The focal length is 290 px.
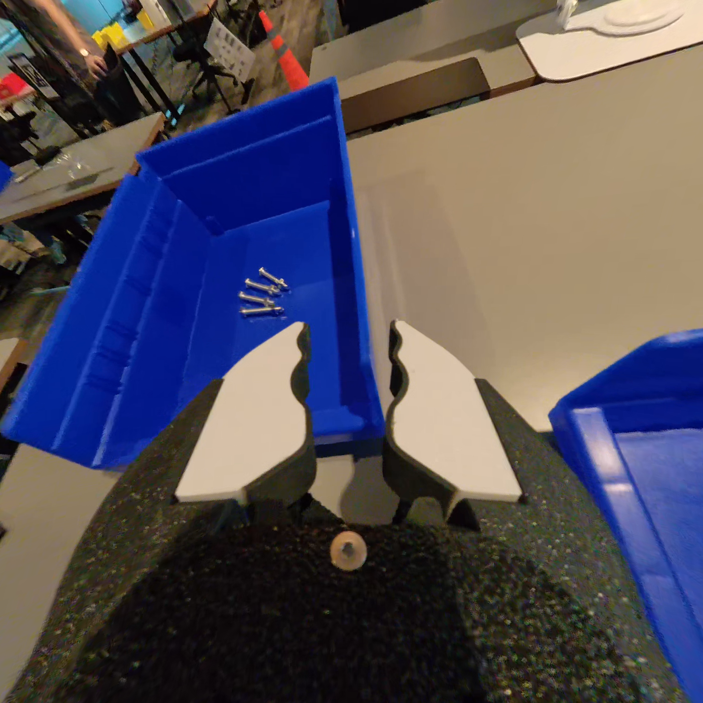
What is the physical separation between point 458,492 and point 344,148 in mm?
221

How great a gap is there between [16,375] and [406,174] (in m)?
1.712

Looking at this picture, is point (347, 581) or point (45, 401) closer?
point (347, 581)

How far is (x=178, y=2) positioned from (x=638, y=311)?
4.280 m

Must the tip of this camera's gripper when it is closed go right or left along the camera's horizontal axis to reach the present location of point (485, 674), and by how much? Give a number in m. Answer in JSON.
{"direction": "right", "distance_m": 0.018}

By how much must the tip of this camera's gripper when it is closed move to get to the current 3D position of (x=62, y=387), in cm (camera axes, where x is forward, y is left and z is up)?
(4.6, 18.6, -3.3)

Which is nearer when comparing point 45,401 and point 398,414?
point 398,414

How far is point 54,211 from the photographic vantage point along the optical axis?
195.6cm

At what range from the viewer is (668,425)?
164 mm

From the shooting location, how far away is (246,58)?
3.121 meters

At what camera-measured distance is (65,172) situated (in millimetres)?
1996

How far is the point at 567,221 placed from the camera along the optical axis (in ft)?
0.817

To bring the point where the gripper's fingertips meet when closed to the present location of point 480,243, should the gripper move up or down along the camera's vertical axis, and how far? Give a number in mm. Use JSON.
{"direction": "up", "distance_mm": 87}

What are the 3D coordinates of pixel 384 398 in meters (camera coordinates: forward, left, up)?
(0.223, -0.025, -0.036)

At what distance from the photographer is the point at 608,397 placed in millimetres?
134

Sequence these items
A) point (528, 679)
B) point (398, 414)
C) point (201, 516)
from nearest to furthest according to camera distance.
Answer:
point (528, 679)
point (201, 516)
point (398, 414)

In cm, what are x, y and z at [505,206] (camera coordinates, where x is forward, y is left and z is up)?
(27.4, -14.3, 13.5)

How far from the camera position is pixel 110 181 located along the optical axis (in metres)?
1.739

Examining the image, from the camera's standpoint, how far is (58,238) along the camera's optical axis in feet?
8.149

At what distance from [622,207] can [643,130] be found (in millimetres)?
102

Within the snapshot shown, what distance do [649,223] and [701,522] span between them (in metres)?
0.208

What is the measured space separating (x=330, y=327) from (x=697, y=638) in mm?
238

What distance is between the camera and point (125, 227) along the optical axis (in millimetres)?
262

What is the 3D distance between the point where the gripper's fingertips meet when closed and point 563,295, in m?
0.180

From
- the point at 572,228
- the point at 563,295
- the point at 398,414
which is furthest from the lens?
the point at 572,228

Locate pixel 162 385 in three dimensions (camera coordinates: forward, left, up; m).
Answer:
(0.255, 0.163, -0.030)
